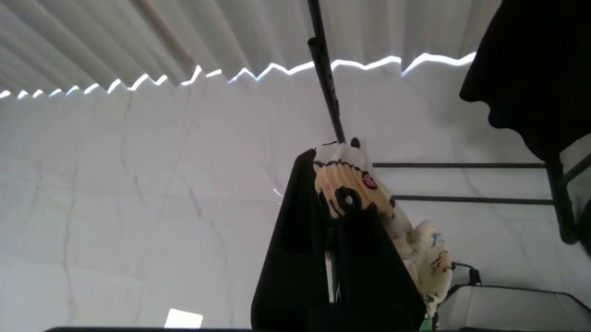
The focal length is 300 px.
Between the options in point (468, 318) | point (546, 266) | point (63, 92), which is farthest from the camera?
point (63, 92)

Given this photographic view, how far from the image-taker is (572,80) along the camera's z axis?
1.871ft

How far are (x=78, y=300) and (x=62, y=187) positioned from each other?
2.255 feet

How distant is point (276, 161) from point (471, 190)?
2.637 ft

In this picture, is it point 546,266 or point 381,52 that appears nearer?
point 546,266

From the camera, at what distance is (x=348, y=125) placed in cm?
137.6

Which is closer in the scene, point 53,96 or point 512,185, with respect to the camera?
point 512,185

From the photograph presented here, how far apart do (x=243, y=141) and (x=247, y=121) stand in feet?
0.390

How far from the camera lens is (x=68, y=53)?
1.725 m

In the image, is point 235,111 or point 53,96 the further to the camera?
point 53,96

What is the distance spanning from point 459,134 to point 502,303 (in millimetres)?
698

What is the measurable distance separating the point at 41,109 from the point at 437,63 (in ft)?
8.226

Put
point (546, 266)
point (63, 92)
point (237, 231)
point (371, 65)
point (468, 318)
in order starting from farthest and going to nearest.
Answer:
1. point (63, 92)
2. point (371, 65)
3. point (237, 231)
4. point (546, 266)
5. point (468, 318)

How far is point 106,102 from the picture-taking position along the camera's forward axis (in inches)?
74.84

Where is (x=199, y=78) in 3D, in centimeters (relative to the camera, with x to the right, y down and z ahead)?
(-55.4, -52.4, 177.0)

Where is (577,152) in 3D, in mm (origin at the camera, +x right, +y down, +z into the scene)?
(994, -52, 1032)

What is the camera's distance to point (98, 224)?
1.504 m

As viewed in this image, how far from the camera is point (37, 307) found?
138.5cm

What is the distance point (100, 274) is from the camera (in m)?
1.374

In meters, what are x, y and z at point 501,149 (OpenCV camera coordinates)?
(0.811, -0.068, 1.151)

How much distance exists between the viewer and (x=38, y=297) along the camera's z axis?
1412mm

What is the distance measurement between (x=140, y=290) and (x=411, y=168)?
1.252 m

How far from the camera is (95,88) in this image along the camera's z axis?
6.537 ft
